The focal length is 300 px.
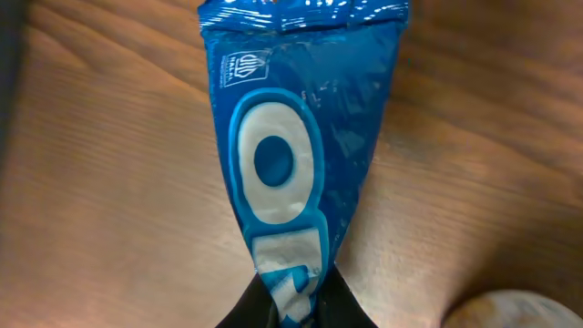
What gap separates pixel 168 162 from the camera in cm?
15.8

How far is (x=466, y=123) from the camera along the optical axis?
0.421 ft

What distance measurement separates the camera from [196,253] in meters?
0.17

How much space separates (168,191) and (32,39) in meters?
0.11

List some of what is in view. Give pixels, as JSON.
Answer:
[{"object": "blue packet", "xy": [291, 137]}]

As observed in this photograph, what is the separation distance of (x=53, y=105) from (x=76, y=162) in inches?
1.33

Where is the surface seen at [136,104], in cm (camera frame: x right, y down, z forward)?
(-8.3, -3.2, 15.4)

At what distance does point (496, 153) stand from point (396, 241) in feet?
0.20

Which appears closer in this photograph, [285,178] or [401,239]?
[285,178]

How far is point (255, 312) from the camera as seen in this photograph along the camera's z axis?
0.197 feet

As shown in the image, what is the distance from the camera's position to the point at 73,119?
0.16m

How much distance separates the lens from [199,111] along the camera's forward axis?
14.9cm

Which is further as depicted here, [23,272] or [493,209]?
[23,272]

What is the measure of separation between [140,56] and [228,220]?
95mm

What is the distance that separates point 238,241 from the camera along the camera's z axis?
0.16m

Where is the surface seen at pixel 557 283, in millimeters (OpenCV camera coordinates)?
(122, 55, 136)

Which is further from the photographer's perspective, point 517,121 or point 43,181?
point 43,181

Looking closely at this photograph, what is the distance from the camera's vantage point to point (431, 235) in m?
0.14
